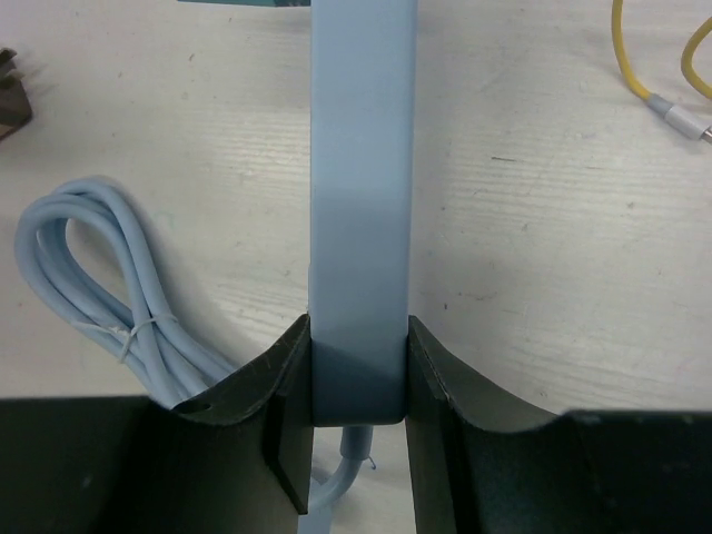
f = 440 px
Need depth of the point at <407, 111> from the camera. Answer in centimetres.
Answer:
It's roughly 11.1 centimetres from the lens.
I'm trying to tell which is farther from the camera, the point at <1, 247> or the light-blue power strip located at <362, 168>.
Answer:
Probably the point at <1, 247>.
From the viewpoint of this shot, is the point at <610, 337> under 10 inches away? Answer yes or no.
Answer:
yes
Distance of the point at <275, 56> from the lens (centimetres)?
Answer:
The depth is 20.4 centimetres.
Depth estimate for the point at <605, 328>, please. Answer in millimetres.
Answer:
The depth is 173 millimetres.
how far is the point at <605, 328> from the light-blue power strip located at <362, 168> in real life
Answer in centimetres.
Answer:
About 12.5 centimetres.
